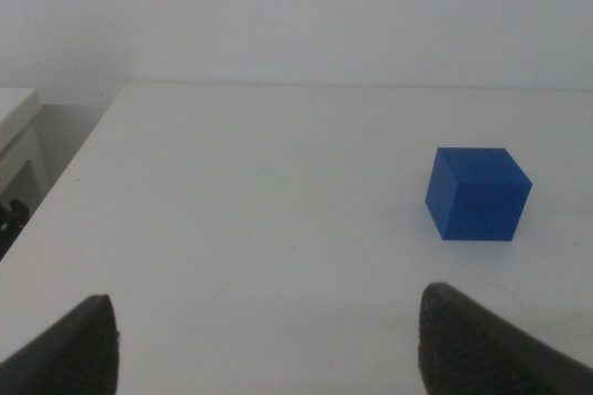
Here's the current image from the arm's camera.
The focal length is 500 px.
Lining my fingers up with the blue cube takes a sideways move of 145 millimeters right.
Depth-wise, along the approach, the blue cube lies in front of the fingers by 212 millimeters.
